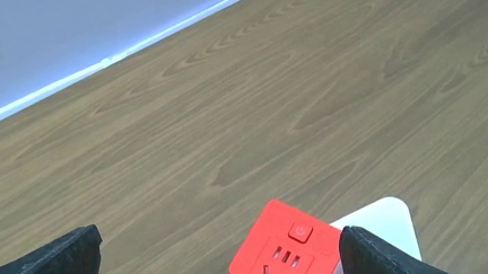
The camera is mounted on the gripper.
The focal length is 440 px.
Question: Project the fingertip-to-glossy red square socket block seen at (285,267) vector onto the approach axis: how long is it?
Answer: 52 millimetres

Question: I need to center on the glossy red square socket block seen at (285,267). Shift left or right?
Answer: right

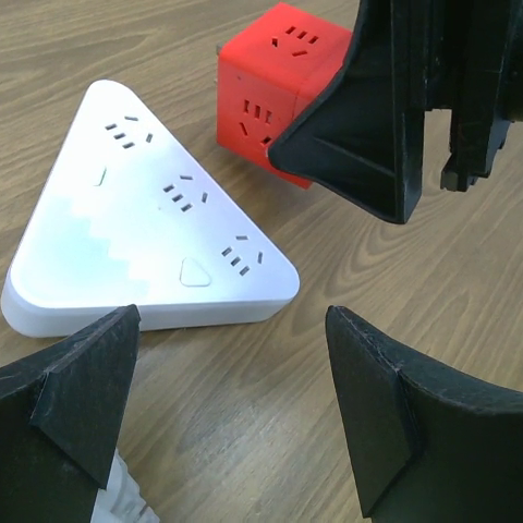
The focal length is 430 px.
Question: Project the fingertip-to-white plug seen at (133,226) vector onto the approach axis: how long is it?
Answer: 51 millimetres

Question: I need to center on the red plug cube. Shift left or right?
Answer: right

